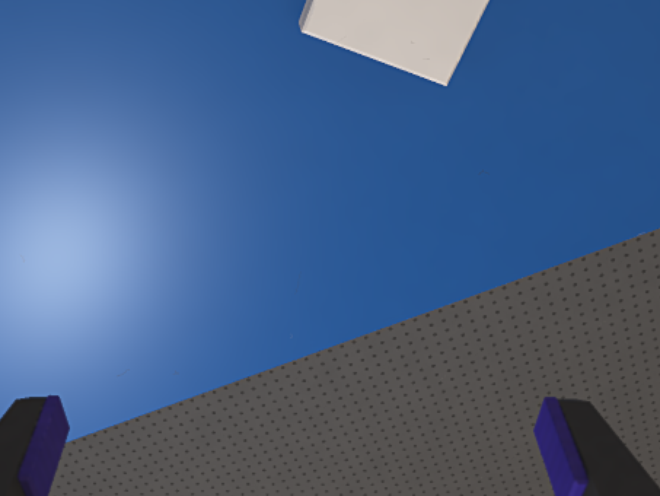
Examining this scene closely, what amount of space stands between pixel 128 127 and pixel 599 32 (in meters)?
0.214

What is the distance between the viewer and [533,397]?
1.591 metres

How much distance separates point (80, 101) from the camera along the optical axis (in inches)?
11.65

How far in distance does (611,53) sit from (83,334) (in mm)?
295

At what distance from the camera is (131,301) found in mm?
352

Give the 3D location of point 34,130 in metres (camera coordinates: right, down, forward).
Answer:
(-0.135, -0.054, 0.300)

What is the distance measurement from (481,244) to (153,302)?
0.175 meters

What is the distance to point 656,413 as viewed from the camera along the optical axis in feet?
5.441

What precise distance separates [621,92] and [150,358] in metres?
0.274

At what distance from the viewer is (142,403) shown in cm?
38.8

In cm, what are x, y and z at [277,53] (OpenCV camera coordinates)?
(-2.3, -8.5, 29.6)

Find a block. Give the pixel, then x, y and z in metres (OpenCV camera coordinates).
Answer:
(398, 25), at (0.027, -0.090, 0.276)

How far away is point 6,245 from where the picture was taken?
327 millimetres

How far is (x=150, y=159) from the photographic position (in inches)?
12.34

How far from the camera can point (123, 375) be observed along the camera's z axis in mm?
376
